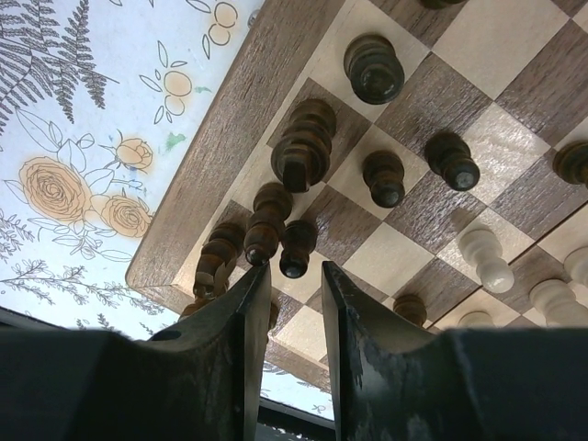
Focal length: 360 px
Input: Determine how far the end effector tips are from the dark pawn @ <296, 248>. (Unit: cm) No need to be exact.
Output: roughly 1 cm
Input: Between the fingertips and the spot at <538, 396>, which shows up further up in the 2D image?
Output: the fingertips
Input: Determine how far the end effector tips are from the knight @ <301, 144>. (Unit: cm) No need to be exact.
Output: roughly 7 cm
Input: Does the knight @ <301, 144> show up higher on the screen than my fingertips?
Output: yes
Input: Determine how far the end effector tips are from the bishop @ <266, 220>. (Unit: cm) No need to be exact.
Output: roughly 3 cm
